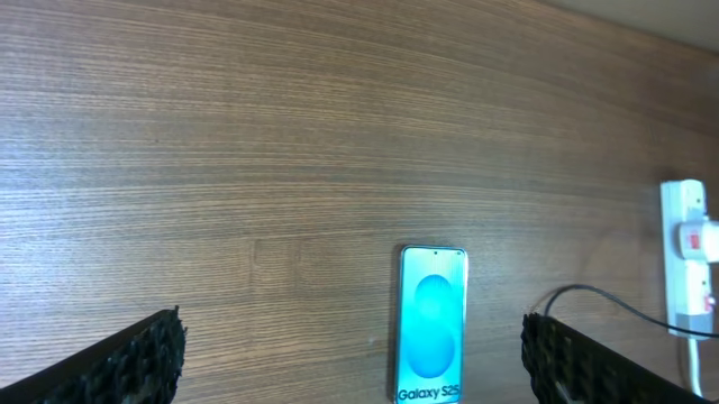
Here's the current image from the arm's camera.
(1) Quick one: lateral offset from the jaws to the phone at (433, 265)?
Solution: Centering the tool tip on the phone at (433, 265) calls for a sideways translation of 6.9 cm right.
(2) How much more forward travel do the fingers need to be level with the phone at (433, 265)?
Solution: To be level with the phone at (433, 265), the gripper must still advance 21.2 cm.
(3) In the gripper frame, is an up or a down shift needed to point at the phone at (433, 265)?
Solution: To aim directly at the phone at (433, 265), the end effector must shift, in its own frame, down.
